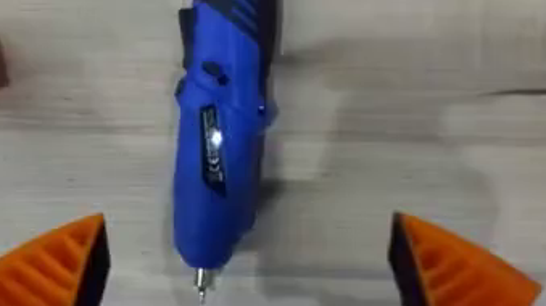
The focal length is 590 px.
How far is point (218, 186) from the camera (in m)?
0.331
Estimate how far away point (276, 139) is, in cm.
36.9
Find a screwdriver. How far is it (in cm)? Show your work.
Pixel: (224, 81)
Opposite edges: (178, 107), (272, 111)
Span in the image = sqrt((272 - 178)^2 + (111 - 107)^2) = 94 px
Physical span ≈ 5.3 cm
Distance = focal length * physical span / span in the image = 590 * 5.3 / 94 = 33.3 cm
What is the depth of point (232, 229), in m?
0.339
